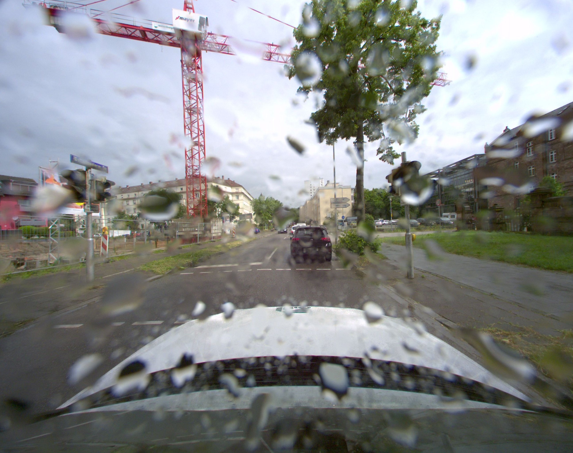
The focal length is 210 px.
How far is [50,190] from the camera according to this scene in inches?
390

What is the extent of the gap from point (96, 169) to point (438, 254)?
11.6 m

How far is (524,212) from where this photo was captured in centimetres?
1456

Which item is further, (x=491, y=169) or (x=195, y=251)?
(x=491, y=169)

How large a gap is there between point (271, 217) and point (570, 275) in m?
61.7

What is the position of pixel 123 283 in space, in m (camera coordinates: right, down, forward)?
(-4.95, 1.70, 6.36)

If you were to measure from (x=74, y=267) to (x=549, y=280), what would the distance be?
14.5 m

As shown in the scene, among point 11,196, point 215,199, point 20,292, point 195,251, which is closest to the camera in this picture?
point 20,292

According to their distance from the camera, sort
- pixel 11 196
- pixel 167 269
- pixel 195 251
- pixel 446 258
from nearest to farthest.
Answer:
1. pixel 446 258
2. pixel 167 269
3. pixel 195 251
4. pixel 11 196

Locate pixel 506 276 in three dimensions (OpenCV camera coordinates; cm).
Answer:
(494, 116, 490)

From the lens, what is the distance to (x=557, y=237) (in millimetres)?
10299

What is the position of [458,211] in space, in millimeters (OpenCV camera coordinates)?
(15295, -1247, 19489)

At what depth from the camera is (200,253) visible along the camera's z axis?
1195 cm

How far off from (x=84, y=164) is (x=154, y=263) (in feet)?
14.8

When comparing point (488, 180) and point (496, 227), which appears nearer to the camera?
point (496, 227)

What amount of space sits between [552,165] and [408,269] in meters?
55.2

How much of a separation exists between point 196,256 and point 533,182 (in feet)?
195

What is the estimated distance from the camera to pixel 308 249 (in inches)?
348

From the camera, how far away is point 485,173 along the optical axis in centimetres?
5611

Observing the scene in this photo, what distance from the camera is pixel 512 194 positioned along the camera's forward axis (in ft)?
148

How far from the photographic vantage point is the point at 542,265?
5.51m

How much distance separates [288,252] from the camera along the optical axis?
8.85 meters

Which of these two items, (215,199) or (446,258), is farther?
(215,199)
